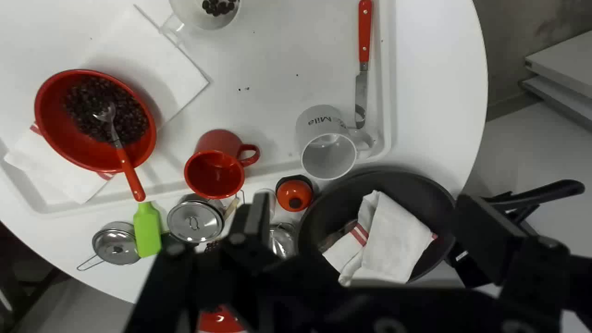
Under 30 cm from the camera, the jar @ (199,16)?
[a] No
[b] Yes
[a]
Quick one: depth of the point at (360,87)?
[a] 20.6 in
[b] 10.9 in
[a]
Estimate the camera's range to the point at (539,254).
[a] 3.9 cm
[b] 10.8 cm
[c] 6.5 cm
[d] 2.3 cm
[b]
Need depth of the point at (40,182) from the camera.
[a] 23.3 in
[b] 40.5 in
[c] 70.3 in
[a]
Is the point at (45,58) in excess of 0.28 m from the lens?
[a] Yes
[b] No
[a]
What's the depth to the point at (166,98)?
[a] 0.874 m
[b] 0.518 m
[b]
